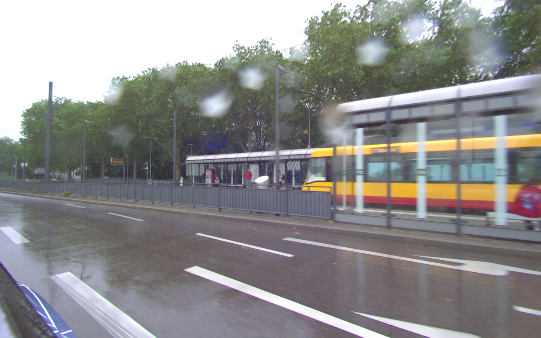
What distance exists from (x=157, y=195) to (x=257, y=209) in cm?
560

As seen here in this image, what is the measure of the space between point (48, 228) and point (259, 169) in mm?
18032

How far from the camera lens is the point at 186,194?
11.0 meters

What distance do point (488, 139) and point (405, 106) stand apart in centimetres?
687

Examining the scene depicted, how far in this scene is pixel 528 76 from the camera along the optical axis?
5.46 metres

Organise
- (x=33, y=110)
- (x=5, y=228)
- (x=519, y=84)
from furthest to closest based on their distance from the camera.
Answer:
(x=33, y=110), (x=5, y=228), (x=519, y=84)

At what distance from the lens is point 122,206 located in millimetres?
12752

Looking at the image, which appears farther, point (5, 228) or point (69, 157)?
point (69, 157)

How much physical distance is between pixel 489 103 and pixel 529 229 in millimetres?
2422

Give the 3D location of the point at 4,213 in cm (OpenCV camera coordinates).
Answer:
(-1087, 183, 1166)

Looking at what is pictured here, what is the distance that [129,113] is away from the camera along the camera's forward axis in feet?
166

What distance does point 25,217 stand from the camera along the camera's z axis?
1021 cm

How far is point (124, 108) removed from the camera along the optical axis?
40644mm

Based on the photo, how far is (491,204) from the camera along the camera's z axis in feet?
34.8

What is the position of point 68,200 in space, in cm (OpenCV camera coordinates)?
(-1174, 191, 1669)

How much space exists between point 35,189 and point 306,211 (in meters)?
24.5

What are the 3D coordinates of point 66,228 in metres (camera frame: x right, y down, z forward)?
(-5.62, 1.65, 7.92)

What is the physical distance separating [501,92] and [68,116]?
77.5m

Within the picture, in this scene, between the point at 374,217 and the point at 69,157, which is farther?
the point at 69,157

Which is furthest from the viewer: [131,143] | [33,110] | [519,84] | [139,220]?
[33,110]

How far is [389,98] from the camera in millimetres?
6966

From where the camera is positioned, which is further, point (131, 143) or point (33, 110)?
point (33, 110)

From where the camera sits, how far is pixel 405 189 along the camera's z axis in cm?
1239
